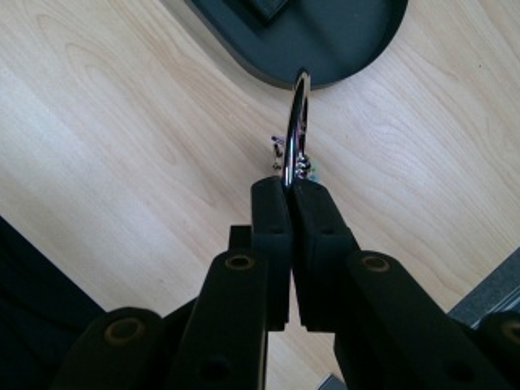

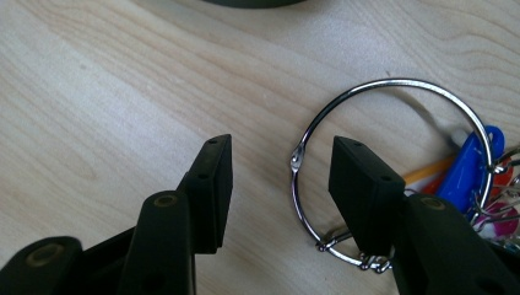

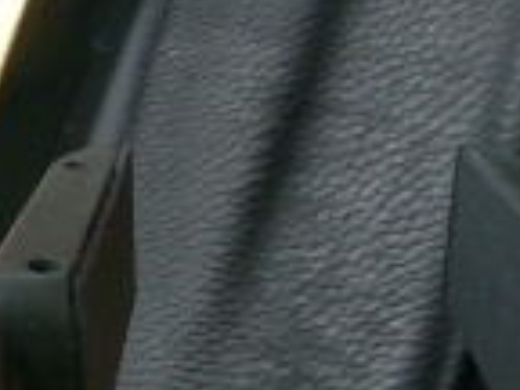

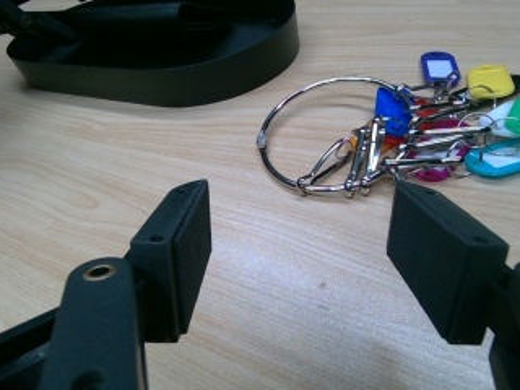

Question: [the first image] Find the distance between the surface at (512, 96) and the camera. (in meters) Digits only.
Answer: 0.316

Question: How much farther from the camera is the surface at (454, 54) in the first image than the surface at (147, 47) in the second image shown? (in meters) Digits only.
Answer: 0.185

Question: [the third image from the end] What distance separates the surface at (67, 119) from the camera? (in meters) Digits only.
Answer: 0.126

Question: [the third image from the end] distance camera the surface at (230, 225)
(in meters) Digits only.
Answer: 0.133

